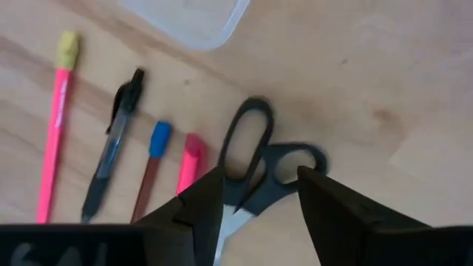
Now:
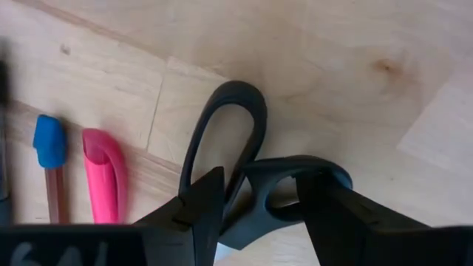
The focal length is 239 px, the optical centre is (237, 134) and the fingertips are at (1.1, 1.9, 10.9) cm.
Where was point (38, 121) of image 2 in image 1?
[157, 125]
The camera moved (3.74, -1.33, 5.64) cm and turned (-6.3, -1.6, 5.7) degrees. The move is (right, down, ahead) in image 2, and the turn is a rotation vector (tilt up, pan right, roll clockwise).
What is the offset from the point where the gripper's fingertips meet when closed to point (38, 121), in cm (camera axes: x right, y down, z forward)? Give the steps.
Match in image 1: (157, 125)
Lens distortion: small
Without the rotation = (157, 125) rotated by (6.3, 1.6, -5.7) degrees = (162, 106)
Shift in x = 162 - 38 = 124 px
Pixels from centre = 162 - 237 = -75 px
Depth = (focal length * move right - pixels from centre * move ahead) / shift = (239 * 3.74 - (-75) * 5.64) / 124 = (893.86 - (-423)) / 124 = 1316.86 / 124 = 10.6 cm
Right of the camera ≈ -9.0 cm
Down from the camera ≈ -0.6 cm
From the fingertips = (right, down, depth) - fingertips = (-9.0, -0.6, 10.6) - (1.1, 1.9, 10.9) = (-10.1, -2.5, -0.3) cm
Between the fingers? no
